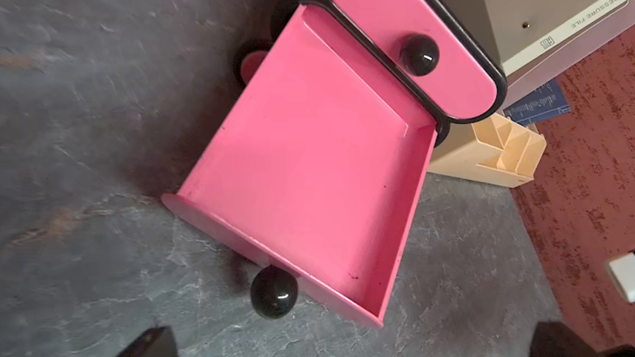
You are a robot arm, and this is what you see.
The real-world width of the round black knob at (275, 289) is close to 30 millimeters.
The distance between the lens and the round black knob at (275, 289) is 238 millimeters.
